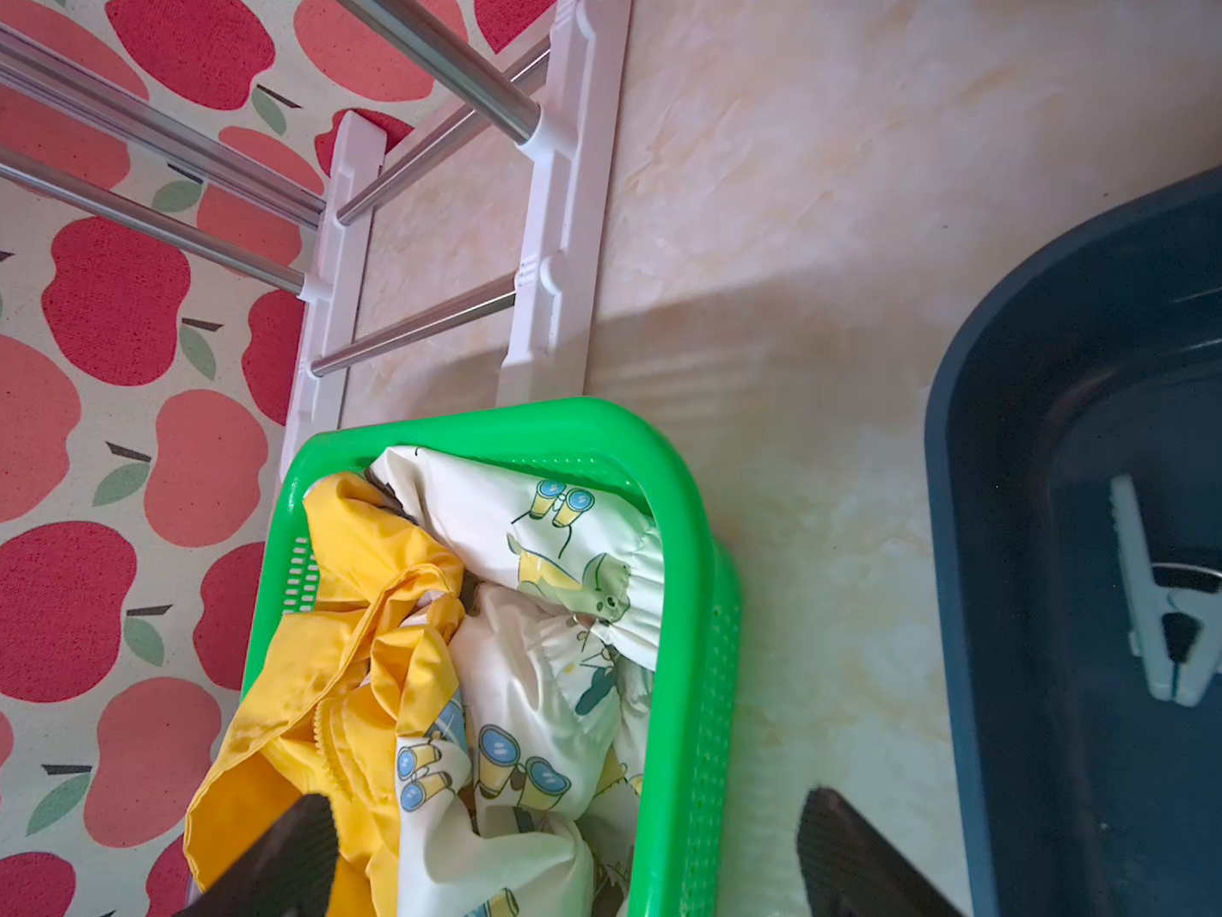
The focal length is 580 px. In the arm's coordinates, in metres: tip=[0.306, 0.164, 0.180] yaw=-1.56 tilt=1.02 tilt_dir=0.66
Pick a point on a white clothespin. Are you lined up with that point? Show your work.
White clothespin: pixel (1218, 611)
Where the gripper would land, going straight down: (891, 746)
Gap right in the picture ≈ 0.089 m
Gap up in the picture ≈ 0.039 m
Picture right, in the arm's axes = (cos(yaw), sin(yaw)) = (cos(-1.56), sin(-1.56)) = (0.011, -1.000)
Picture up, in the arm's axes = (-sin(yaw), cos(yaw)) = (1.000, 0.011)
Move = gap right × picture right + gap up × picture up = 0.089 × (0.011, -1.000) + 0.039 × (1.000, 0.011) = (0.040, -0.089) m
Target = tip + move = (0.306, 0.164) + (0.040, -0.089) = (0.346, 0.075) m
Distance to move = √(0.040² + (-0.089)²) = 0.098 m
Lined up (within 0.02 m)? 0.098 ≥ 0.02, so no
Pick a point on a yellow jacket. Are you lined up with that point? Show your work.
Yellow jacket: pixel (352, 707)
Where the gripper would land, going straight down: (891, 746)
Gap right in the picture ≈ -0.191 m
Gap up in the picture ≈ 0.009 m
Picture right, in the arm's axes = (cos(yaw), sin(yaw)) = (cos(-1.56), sin(-1.56)) = (0.011, -1.000)
Picture up, in the arm's axes = (-sin(yaw), cos(yaw)) = (1.000, 0.011)
Move = gap right × picture right + gap up × picture up = -0.191 × (0.011, -1.000) + 0.009 × (1.000, 0.011) = (0.007, 0.191) m
Target = tip + move = (0.306, 0.164) + (0.007, 0.191) = (0.313, 0.355) m
Distance to move = √(0.007² + 0.191²) = 0.191 m
Lined up (within 0.02 m)? 0.191 ≥ 0.02, so no
